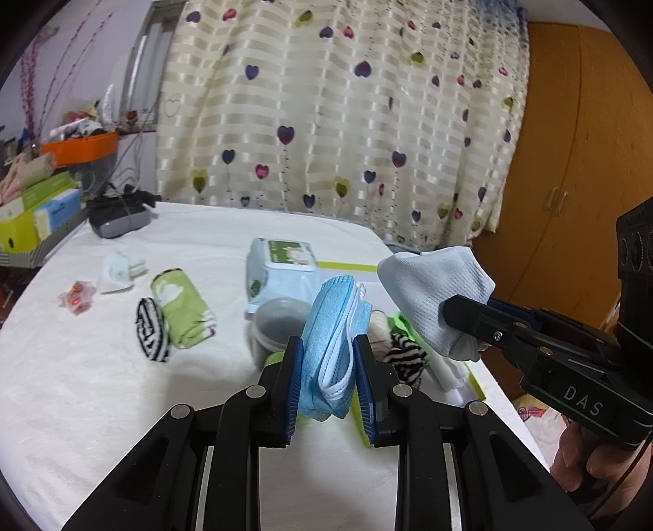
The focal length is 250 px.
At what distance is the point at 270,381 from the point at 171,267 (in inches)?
13.75

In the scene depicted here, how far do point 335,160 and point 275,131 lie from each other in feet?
0.72

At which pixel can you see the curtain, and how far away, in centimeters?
[335,123], 68.1 centimeters

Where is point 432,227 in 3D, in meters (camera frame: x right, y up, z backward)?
(0.461, 0.217, -1.004)

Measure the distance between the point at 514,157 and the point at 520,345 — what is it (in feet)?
3.68

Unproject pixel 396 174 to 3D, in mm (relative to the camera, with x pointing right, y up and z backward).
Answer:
(272, 398, -891)

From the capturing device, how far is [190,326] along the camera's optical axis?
0.23m

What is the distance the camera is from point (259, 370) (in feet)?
0.81

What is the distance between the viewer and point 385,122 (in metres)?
0.69

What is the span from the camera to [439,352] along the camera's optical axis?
13.7 centimetres

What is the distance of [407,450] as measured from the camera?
0.172 ft

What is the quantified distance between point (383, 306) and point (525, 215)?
84.4cm

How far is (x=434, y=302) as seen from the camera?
0.13 m

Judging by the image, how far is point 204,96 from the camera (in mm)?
499

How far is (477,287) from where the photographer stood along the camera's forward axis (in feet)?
0.42

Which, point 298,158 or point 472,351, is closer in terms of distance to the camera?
point 472,351

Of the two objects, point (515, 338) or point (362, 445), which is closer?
point (515, 338)

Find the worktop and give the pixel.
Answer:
[102, 388]

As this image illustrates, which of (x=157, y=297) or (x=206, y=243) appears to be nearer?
(x=157, y=297)
